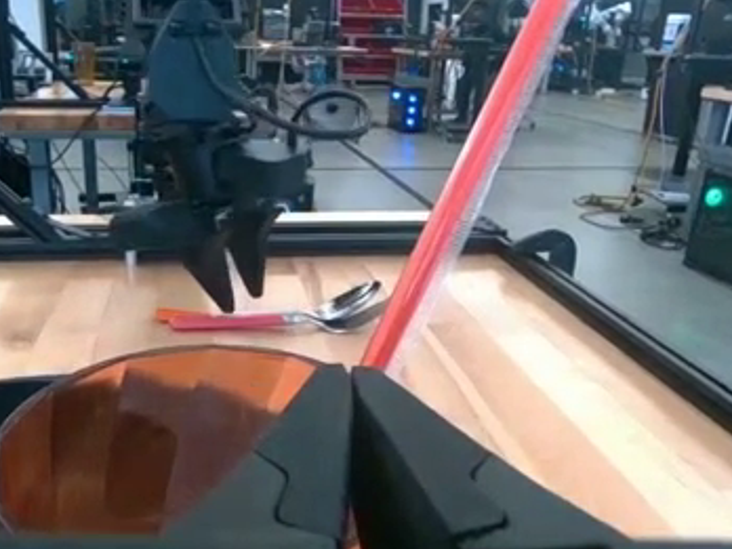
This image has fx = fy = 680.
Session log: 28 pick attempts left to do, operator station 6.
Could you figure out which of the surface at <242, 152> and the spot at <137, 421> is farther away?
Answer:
In terms of distance to the camera, between the surface at <242, 152> and the spot at <137, 421> the larger belongs to the surface at <242, 152>.
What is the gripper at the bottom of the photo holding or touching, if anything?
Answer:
Its closed fingertips meet the lower end of a long red strip with a clear edge, but it isn't clear whether they are gripping it.
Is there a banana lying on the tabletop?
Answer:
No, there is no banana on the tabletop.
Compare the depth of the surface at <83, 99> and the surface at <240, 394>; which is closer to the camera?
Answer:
For the surface at <83, 99> versus the surface at <240, 394>, closer to the camera is the surface at <240, 394>.
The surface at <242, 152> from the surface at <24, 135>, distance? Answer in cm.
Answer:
The actual distance between the surface at <242, 152> and the surface at <24, 135> is close to 187.0 centimetres.
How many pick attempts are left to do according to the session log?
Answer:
There are 28 pick attempts left to do.
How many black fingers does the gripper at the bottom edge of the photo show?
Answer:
Two fingers
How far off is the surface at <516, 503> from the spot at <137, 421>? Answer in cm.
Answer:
distance from the spot at <137, 421> to the surface at <516, 503> is roughly 14.7 centimetres
